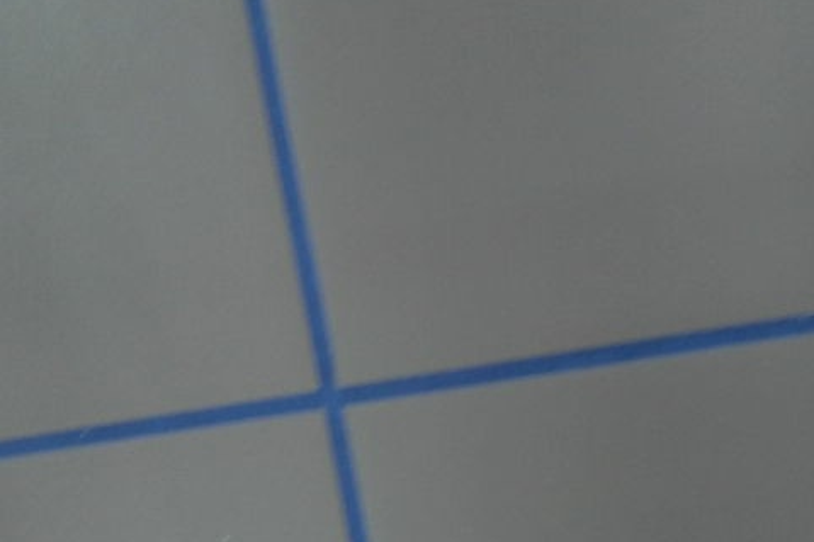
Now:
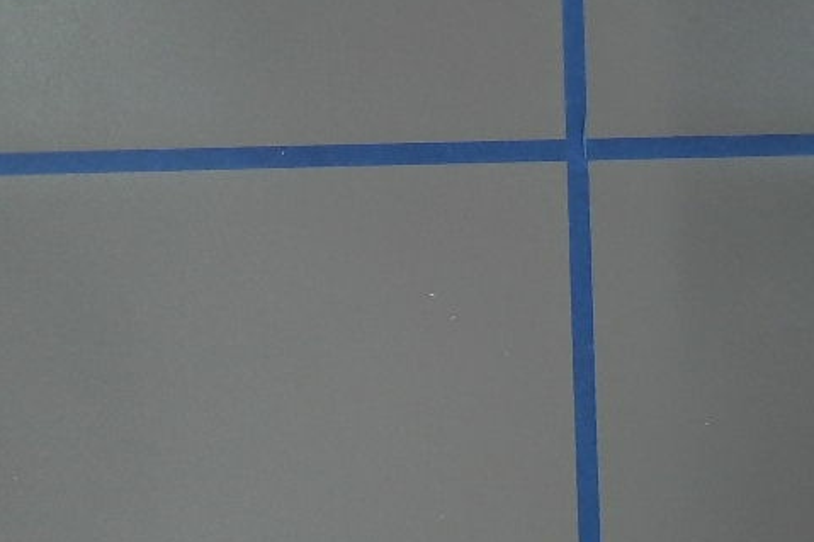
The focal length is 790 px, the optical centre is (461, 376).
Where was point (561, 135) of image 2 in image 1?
[318, 383]
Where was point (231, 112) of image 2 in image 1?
[41, 401]
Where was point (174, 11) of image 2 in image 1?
out of view
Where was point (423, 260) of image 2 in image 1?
[217, 507]
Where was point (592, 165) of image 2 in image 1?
[349, 407]
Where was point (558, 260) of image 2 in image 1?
[331, 494]
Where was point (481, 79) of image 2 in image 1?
[242, 343]
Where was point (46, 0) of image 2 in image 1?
out of view
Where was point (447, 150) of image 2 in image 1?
[223, 410]
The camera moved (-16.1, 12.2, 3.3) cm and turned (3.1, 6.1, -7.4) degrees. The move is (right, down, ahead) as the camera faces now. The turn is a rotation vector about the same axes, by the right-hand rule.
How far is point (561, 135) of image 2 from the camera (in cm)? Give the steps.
In image 1: (318, 383)
Lens distortion: small
Corrected for the turn = (318, 383) rotated by (-3.1, -6.1, 7.4) degrees = (227, 402)
Disparity in x = 227 - 561 = -334 px
Pixels from centre = 227 - 461 = -234 px
Depth = (focal length × move right - pixels from centre × move ahead) / disparity = (790 × (-16.1) - (-234) × 3.3) / (-334) = (-12719 - (-772.2)) / (-334) = -11946.8 / (-334) = 35.8 cm
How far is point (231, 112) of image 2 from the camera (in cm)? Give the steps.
In image 1: (41, 401)
Lens distortion: small
Corrected for the turn = (41, 401) rotated by (-3.1, -6.1, 7.4) degrees = (-77, 383)
Disparity in x = -77 - 231 = -308 px
Pixels from centre = -77 - 461 = -538 px
Depth = (focal length × move right - pixels from centre × move ahead) / disparity = (790 × (-16.1) - (-538) × 3.3) / (-308) = (-12719 - (-1775.4)) / (-308) = -10943.6 / (-308) = 35.5 cm
